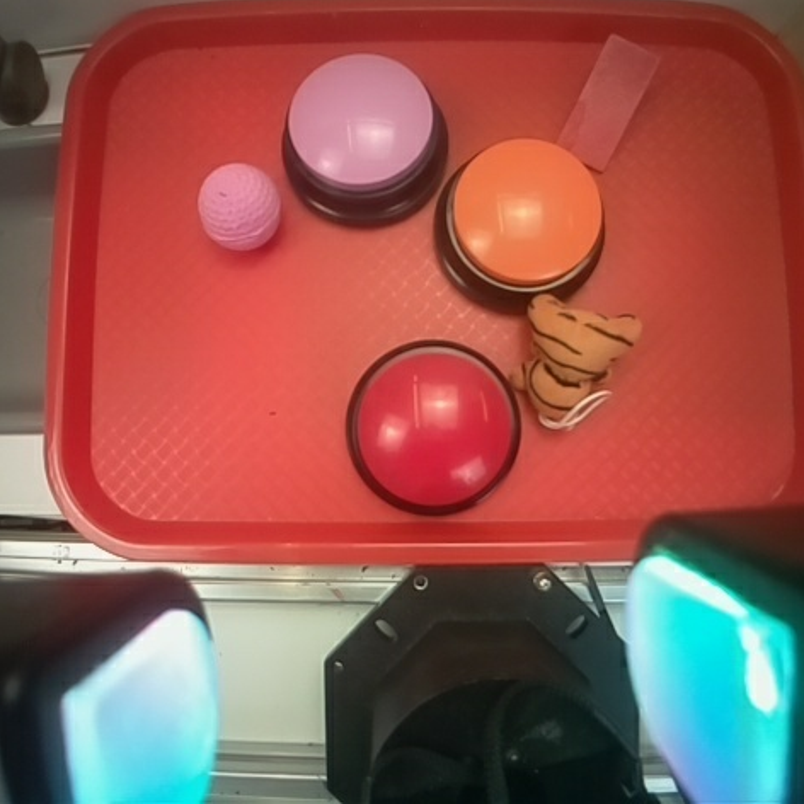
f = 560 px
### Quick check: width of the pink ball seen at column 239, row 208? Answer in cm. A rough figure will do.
4 cm

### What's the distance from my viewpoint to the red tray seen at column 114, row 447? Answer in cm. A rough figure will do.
29 cm

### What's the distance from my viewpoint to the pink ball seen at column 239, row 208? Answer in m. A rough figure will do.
0.26 m

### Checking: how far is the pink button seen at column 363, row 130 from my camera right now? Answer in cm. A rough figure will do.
26 cm

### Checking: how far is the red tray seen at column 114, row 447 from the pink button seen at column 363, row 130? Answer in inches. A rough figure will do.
8 in

